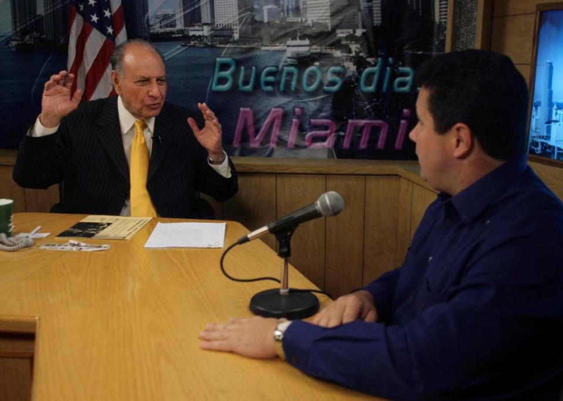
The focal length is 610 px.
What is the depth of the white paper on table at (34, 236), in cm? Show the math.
Opposite edges: (16, 235), (49, 235)
Physical size across the line of sight ~ 11.0 cm
Size in the image = 49 - 16 = 33 px
Distance from the camera = focal length * physical size / size in the image = 610 * 11.0 / 33 = 203.3 cm
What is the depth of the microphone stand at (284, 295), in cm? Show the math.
Opposite edges: (291, 229), (291, 319)
Physical size across the line of sight ~ 20.5 cm
Size in the image = 319 - 229 = 90 px
Distance from the camera = focal length * physical size / size in the image = 610 * 20.5 / 90 = 138.9 cm
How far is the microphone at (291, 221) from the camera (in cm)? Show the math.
Opposite edges: (239, 244), (340, 194)
Physical size across the line of sight ~ 23.6 cm
Size in the image = sqrt((340 - 239)**2 + (244 - 194)**2) = 113 px
Distance from the camera = focal length * physical size / size in the image = 610 * 23.6 / 113 = 127.4 cm
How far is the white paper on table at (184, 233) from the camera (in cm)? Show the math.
Opposite edges: (149, 235), (225, 235)
Physical size across the line of sight ~ 24.9 cm
Size in the image = 225 - 149 = 76 px
Distance from the camera = focal length * physical size / size in the image = 610 * 24.9 / 76 = 199.9 cm
